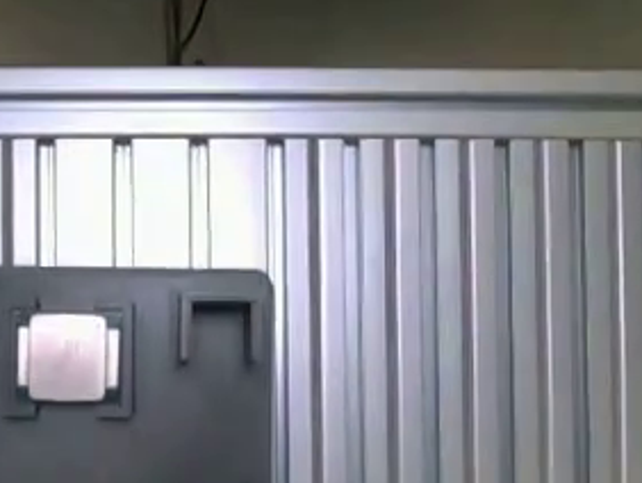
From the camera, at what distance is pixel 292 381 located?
0.458 metres

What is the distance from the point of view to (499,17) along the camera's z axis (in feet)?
4.663

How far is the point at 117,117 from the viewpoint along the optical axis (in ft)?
1.522

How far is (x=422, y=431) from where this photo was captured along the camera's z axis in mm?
464

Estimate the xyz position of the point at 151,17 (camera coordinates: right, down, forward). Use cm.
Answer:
(-25.1, -32.6, 134.6)

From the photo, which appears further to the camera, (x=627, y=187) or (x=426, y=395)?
(x=627, y=187)

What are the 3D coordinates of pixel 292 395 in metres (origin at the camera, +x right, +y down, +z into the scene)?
(-0.015, 0.079, 0.457)

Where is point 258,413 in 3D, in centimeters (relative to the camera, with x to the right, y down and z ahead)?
(-3.1, 8.6, 44.4)

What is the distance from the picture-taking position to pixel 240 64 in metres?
1.339

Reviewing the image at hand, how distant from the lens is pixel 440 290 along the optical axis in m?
0.479

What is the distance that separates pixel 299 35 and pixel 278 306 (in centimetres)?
95.4

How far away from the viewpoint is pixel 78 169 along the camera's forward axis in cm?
45.7

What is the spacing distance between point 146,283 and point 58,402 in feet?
0.242

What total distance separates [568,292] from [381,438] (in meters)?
0.125

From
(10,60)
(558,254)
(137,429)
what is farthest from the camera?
(10,60)

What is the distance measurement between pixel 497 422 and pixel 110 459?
0.657ft

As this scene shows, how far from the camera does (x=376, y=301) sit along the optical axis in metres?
0.472

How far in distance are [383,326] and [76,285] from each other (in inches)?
6.23

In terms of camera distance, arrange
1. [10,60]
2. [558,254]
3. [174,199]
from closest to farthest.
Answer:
[174,199] → [558,254] → [10,60]

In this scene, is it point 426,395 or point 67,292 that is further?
point 426,395

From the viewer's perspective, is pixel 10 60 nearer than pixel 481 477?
No

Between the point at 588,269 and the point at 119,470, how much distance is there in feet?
0.872

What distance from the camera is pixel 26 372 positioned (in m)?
0.414
